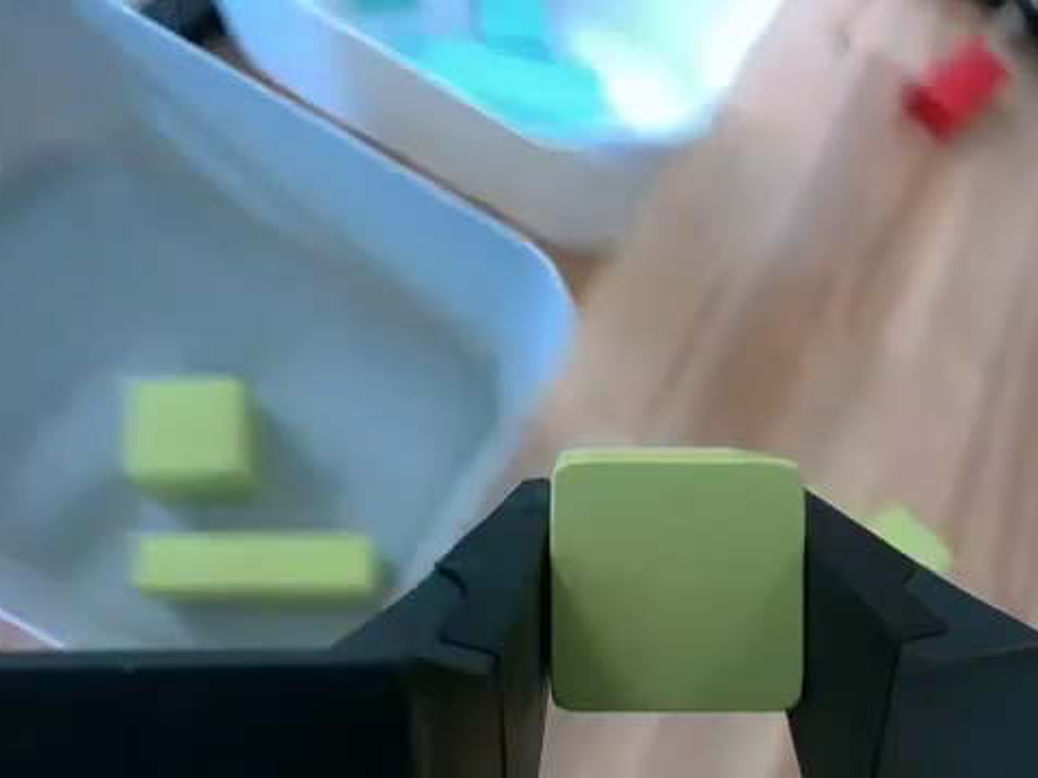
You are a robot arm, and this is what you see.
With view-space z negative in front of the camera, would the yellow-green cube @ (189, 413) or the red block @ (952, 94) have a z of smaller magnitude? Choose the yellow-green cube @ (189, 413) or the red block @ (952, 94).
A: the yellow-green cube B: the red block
A
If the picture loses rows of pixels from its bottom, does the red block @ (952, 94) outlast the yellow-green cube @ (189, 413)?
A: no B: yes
B
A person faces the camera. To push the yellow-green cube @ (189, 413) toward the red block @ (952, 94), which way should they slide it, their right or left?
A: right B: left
B
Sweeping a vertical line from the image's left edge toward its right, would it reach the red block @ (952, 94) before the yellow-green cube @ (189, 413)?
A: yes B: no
B
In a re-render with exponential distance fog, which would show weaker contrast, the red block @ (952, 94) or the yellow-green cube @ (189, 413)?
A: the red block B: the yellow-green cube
A
